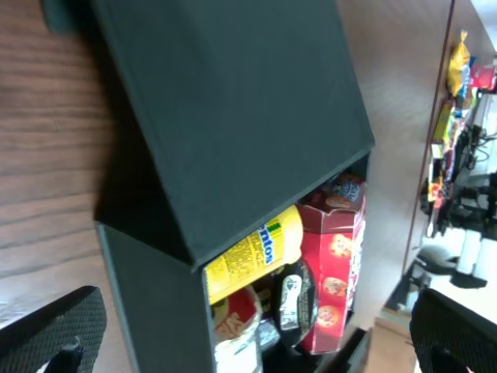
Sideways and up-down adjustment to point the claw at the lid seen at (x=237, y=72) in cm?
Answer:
0.8 to the left, then 5.0 up
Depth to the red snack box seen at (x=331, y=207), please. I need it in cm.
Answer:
24.1
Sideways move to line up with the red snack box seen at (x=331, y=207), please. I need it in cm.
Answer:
5.6 to the right
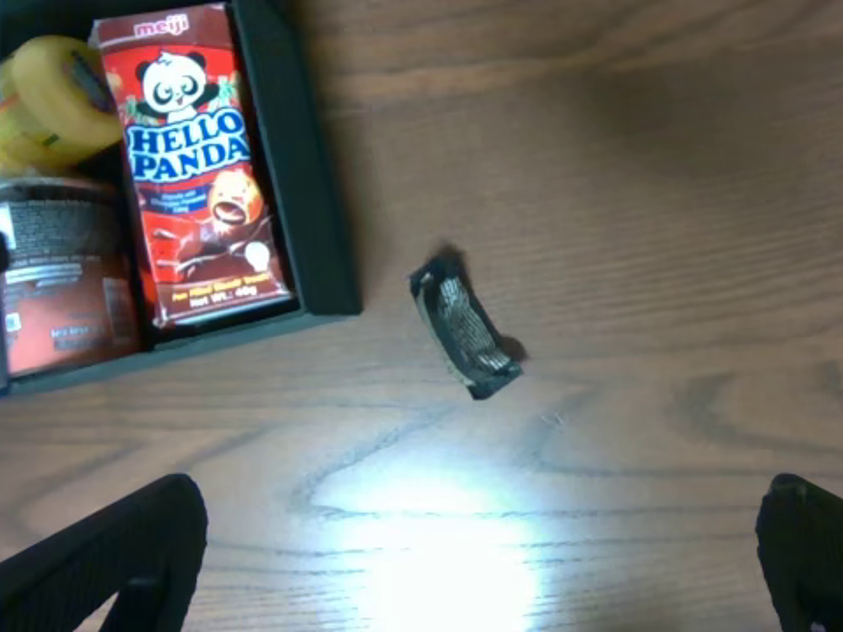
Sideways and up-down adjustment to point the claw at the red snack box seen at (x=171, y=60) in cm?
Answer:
14.0 to the left, then 6.9 up
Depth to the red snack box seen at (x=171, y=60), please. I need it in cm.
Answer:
25.4
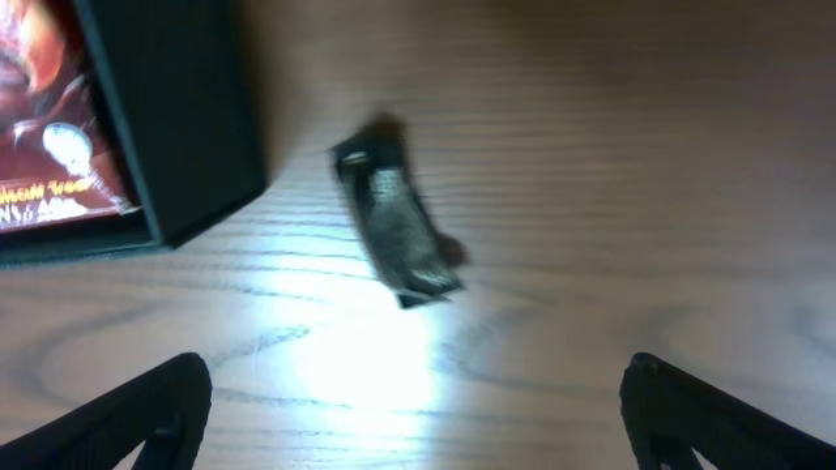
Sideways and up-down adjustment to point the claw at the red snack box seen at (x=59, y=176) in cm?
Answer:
9.2 to the left, then 3.9 up
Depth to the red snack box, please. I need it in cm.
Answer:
10.9
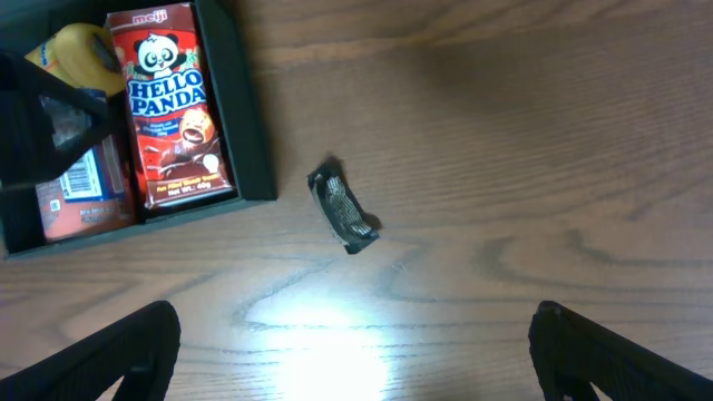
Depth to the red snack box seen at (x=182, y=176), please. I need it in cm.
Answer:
25.5
